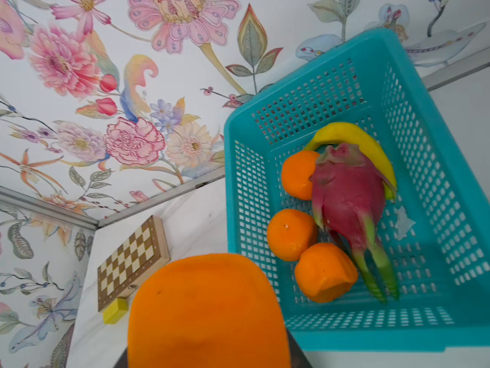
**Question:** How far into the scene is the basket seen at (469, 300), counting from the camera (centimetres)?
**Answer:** Looks like 24.6 centimetres.

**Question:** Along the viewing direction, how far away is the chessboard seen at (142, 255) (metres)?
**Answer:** 0.600 metres or so.

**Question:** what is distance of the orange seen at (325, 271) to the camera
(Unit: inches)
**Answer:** Maybe 11.8 inches.

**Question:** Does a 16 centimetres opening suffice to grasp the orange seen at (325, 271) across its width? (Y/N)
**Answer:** Y

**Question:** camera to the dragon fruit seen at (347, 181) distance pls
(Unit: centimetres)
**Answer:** 29.8 centimetres, roughly.

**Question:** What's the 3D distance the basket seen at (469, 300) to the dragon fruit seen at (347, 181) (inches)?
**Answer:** It's about 6.1 inches.

